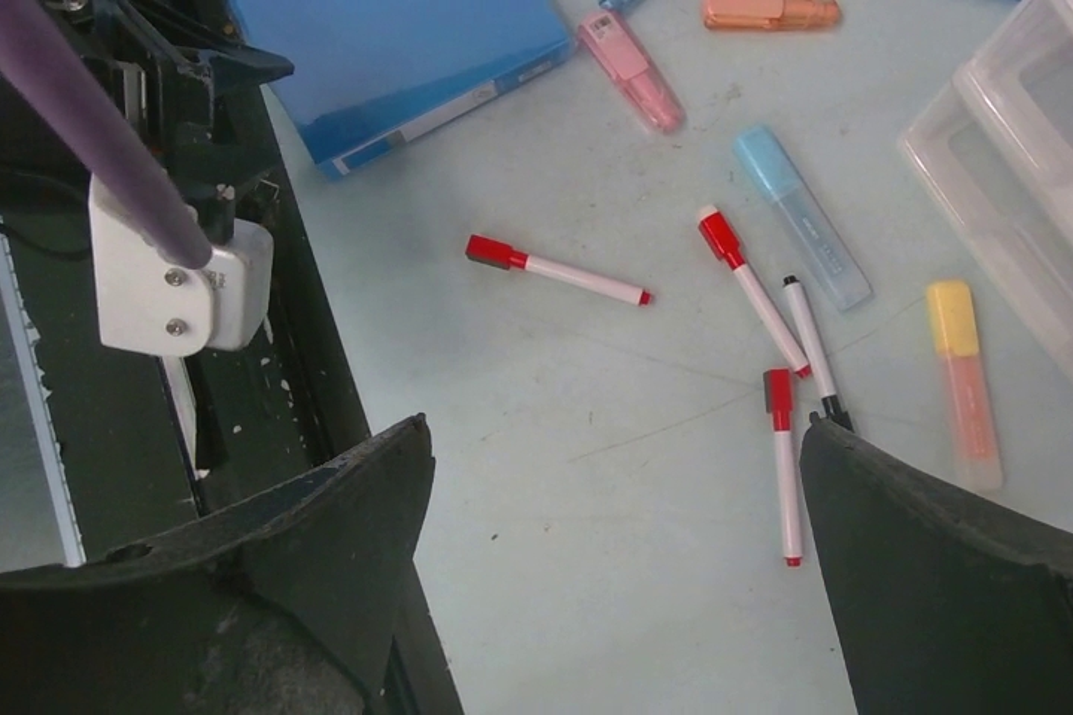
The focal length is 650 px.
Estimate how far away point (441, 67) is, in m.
0.37
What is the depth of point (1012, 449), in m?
0.36
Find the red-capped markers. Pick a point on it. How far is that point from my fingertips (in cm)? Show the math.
Where the fingertips would meet: pixel (615, 430), depth ≈ 14.9 cm
Red-capped markers: pixel (556, 271), depth ≈ 36.0 cm
Forward = object depth − fingertip depth = 36.0 − 14.9 = 21.1 cm
Right of the fingertips ≈ -3.5 cm
Down from the fingertips ≈ -6.5 cm
Total distance = √(forward² + right² + down²) = √(21.1² + (-3.5)² + (-6.5)²) = 22.4 cm
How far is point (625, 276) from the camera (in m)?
0.37
